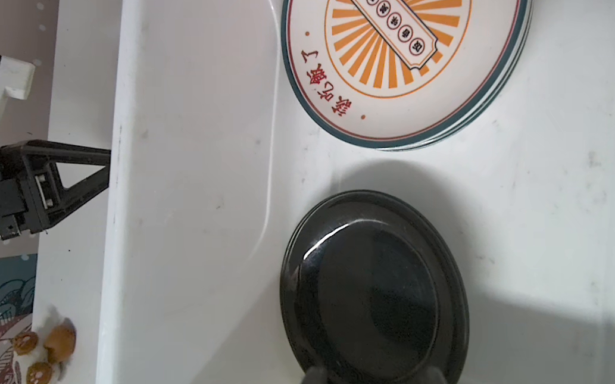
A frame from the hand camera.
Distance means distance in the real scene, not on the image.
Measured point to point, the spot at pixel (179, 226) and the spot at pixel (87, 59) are 404 millimeters apart.
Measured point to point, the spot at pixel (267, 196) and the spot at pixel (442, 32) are 175 millimeters apart.
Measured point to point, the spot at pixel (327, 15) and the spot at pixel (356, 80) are 56 millimeters apart.
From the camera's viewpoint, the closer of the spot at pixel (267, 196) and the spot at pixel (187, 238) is the spot at pixel (187, 238).
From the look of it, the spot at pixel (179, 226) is 272 millimeters from the camera.
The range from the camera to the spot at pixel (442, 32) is 246 millimeters.
